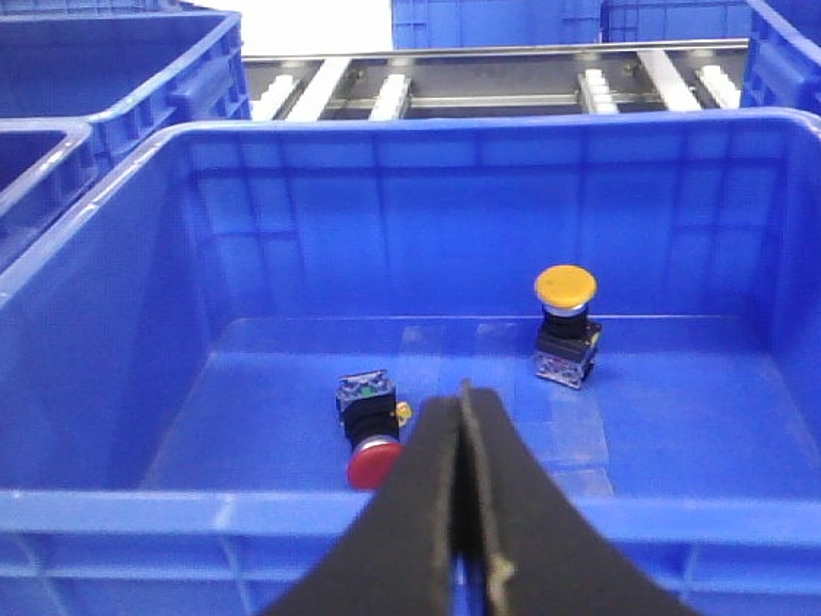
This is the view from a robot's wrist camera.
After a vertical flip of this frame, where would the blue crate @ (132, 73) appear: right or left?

left

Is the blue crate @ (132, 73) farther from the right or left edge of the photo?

right

